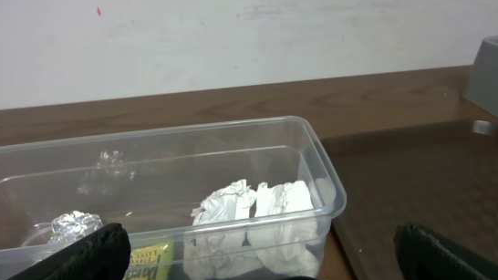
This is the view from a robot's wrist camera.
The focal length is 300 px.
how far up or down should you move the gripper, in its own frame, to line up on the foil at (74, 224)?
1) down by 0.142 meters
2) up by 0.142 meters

1

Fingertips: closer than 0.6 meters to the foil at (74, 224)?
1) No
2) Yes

2

